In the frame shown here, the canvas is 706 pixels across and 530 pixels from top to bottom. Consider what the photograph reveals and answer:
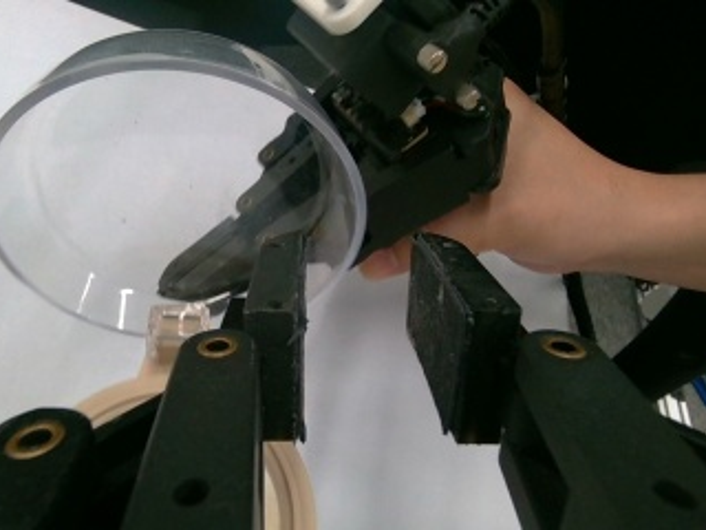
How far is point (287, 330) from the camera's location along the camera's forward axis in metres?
0.077

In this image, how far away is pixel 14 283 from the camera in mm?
222

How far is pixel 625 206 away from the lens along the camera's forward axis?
21.8 cm

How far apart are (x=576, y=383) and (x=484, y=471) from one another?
0.687 ft

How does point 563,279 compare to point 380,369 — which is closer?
point 380,369

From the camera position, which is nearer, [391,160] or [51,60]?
[391,160]

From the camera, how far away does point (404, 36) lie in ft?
0.456

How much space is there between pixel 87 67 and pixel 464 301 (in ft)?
0.240

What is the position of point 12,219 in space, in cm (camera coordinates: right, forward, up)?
(-7.2, 9.4, 1.0)

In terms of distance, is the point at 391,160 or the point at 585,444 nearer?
the point at 585,444

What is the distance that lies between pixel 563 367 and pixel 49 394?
0.217 m

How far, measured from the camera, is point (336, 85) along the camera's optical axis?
0.609 feet

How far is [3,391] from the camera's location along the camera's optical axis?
0.197 meters

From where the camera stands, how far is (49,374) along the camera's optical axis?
0.678 feet

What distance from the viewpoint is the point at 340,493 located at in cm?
22.3

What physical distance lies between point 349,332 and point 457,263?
179 mm

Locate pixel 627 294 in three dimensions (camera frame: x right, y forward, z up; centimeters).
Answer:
(75.1, 138.1, -8.2)
